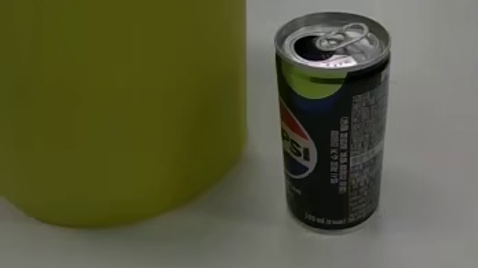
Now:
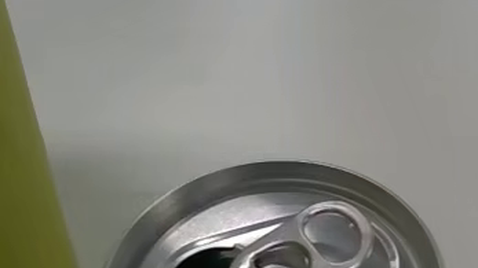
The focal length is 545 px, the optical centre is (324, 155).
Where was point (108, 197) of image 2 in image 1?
[253, 72]
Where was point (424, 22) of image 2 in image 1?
out of view
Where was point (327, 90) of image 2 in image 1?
[396, 28]
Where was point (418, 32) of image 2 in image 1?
out of view
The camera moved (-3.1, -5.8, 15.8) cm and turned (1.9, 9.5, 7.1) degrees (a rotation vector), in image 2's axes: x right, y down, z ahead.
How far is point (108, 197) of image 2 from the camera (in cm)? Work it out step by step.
Same point in image 1: (253, 72)
Lens distortion: small
Without the rotation = (253, 72) rotated by (-1.9, -9.5, -7.1) degrees = (150, 103)
Parallax in y = 103 - 197 = -94 px
Pixels from centre = 103 - 155 = -52 px
Depth = (focal length * move down - pixels from centre * move ahead) / parallax = (545 * (-5.8) - (-52) * 15.8) / (-94) = (-3161 - (-821.6)) / (-94) = -2339.4 / (-94) = 24.9 cm
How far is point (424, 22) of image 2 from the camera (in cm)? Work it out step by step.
Same point in image 1: out of view, so can't triangulate
Estimated depth ≈ 37.7 cm
